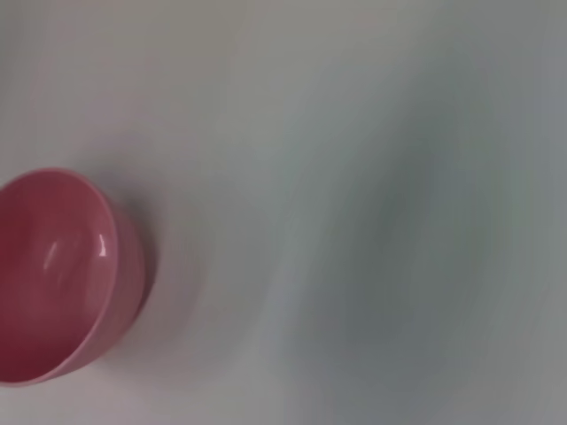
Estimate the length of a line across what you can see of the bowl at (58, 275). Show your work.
True span ≈ 12.5 cm
Edge pixels: (73, 173), (73, 370)
Span in the image = 370 − 173 = 197 px
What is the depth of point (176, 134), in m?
0.44
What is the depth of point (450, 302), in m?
0.37
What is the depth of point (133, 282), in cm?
36.4
